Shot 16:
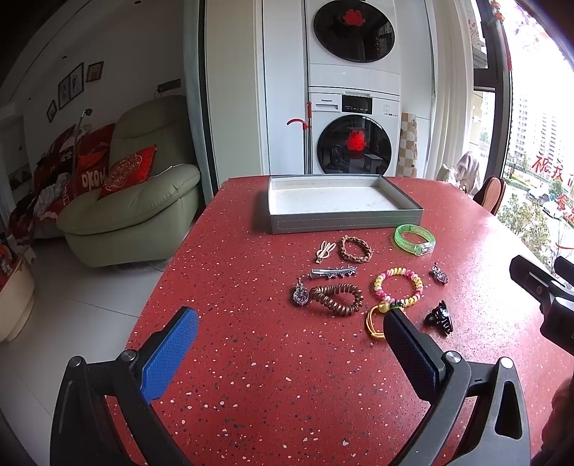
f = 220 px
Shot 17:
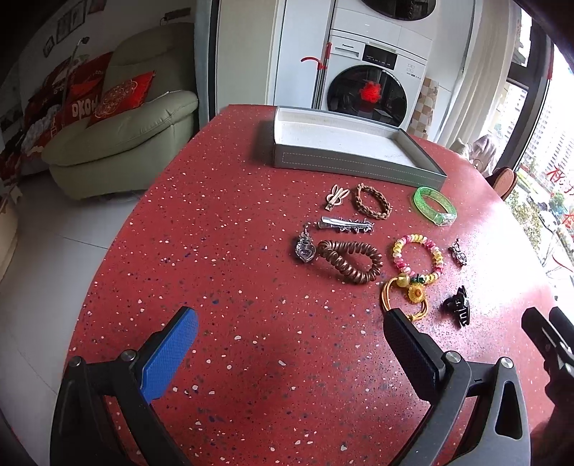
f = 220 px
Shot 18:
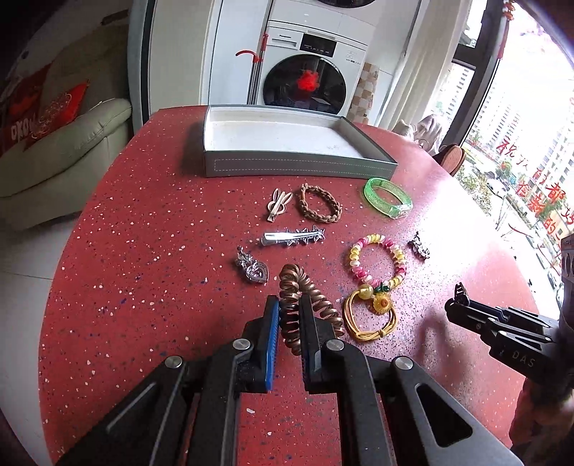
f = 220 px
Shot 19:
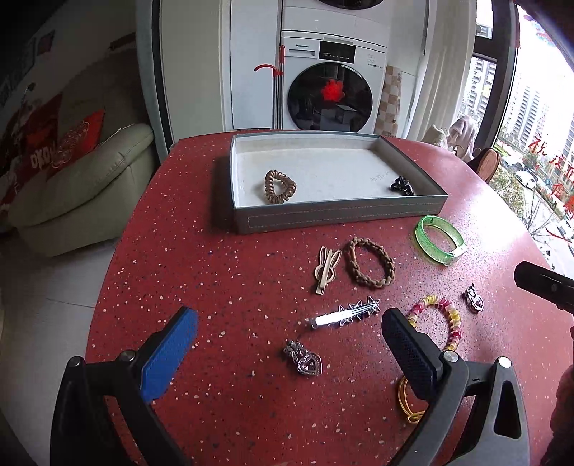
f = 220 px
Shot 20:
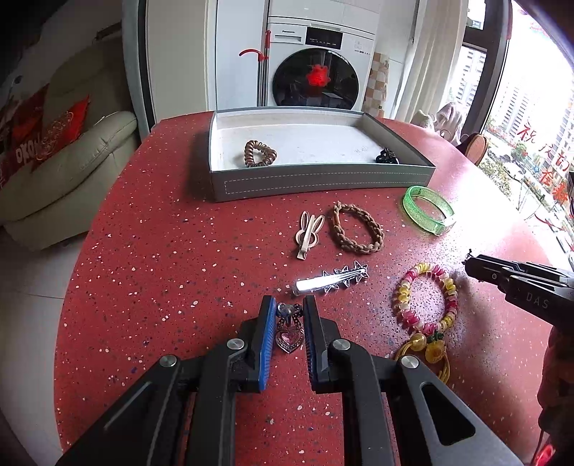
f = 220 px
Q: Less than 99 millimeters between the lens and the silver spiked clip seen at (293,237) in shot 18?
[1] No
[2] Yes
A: 1
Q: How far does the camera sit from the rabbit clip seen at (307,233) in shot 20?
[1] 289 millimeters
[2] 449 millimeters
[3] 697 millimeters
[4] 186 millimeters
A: 4
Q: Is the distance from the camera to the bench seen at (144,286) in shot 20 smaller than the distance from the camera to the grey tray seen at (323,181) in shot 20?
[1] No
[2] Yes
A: 2
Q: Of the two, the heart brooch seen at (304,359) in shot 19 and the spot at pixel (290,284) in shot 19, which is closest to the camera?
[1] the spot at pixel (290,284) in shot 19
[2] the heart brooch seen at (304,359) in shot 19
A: 2
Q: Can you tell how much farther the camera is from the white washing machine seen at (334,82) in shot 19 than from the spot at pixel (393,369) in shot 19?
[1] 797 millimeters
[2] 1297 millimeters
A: 1
